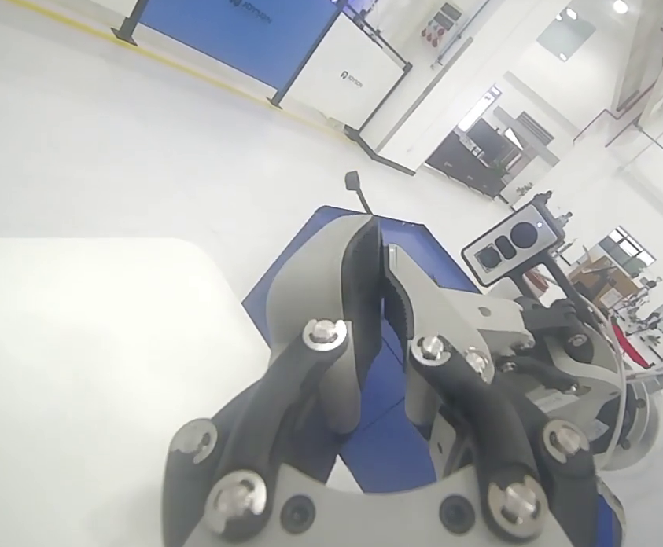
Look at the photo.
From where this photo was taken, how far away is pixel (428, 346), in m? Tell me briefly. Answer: About 0.09 metres from the camera.
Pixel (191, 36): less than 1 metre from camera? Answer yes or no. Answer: No
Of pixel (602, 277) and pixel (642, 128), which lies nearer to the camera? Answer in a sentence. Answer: The nearer one is pixel (602, 277).
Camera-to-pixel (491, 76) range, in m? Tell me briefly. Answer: Maybe 4.12 metres.
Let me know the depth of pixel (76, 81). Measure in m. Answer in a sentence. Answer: The camera is 1.95 metres from pixel (76, 81).
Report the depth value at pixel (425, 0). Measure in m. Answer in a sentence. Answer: It's roughly 3.89 metres from the lens.
